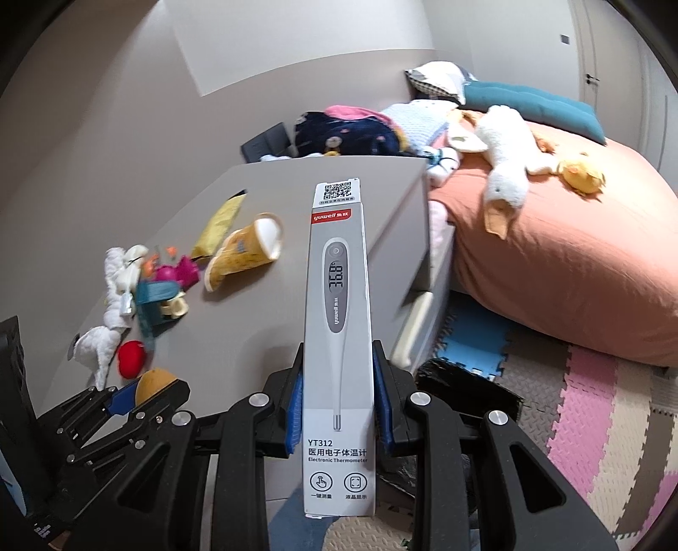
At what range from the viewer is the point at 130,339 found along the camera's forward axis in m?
0.258

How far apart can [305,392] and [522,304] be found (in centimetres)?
90.0

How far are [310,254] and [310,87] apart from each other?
0.895 meters

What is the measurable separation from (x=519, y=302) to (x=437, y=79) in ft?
4.888

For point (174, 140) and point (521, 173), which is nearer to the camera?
point (174, 140)

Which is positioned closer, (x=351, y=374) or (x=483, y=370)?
(x=351, y=374)

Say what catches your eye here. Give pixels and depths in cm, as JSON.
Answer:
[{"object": "tall grey-white thermometer box", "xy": [339, 296], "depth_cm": 10.2}, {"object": "bed", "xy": [551, 276], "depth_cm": 59.5}, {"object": "kiwi", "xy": [155, 383], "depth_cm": 13.5}, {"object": "black bag", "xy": [466, 389], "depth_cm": 64.6}]

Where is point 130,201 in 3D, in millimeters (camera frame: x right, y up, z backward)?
(-443, 177, -393)

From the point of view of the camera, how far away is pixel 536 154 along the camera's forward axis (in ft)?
2.315

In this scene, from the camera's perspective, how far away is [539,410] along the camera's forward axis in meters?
0.623

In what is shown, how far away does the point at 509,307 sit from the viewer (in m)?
0.771

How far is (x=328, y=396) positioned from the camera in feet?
0.280

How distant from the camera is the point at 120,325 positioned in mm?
248

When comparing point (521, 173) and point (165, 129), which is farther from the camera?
point (521, 173)

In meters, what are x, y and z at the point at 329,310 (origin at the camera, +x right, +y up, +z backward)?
(-0.004, -0.010, -0.100)

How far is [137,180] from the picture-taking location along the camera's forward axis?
15.39 inches

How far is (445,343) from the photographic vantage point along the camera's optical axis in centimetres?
91.5

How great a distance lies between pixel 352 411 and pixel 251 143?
2.362 feet
